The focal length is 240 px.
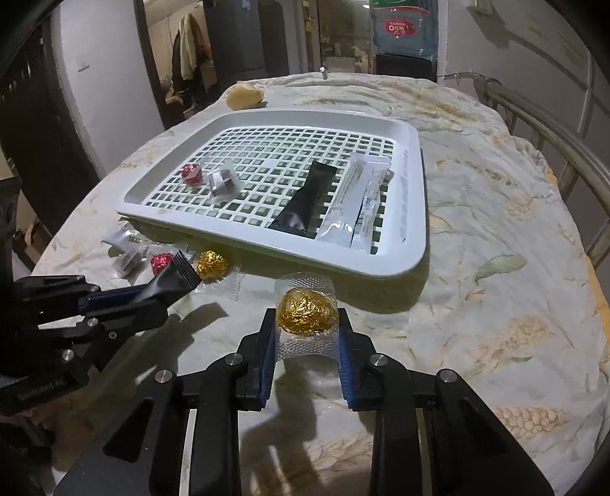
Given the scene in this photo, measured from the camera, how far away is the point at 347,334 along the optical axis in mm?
95

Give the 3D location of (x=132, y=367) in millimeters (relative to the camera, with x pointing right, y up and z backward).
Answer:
(-124, -82, -123)

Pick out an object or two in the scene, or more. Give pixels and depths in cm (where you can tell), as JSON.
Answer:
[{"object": "floral tablecloth", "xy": [496, 305], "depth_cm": 12.7}, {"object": "clear wrapper", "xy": [307, 311]}]

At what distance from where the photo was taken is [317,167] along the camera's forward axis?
0.220 metres

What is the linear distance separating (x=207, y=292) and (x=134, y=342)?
0.244 ft

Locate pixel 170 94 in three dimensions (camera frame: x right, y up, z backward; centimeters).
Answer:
(-203.2, 246.9, -254.2)

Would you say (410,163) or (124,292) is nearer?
(124,292)

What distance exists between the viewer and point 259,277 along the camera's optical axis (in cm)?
16.5

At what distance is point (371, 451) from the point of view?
0.086 m

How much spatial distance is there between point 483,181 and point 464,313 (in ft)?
0.603

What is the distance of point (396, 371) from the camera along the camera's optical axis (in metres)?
0.070

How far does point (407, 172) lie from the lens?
18.9cm

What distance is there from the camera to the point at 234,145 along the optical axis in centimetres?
29.1

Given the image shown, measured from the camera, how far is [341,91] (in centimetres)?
46.0

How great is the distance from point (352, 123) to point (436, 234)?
0.199 meters

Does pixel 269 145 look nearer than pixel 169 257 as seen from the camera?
No

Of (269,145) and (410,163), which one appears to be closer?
(410,163)
